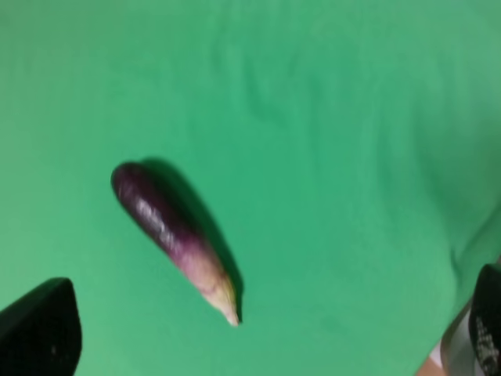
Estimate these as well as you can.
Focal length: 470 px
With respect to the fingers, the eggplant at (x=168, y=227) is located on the left.
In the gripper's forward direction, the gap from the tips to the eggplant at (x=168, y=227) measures 24 cm.
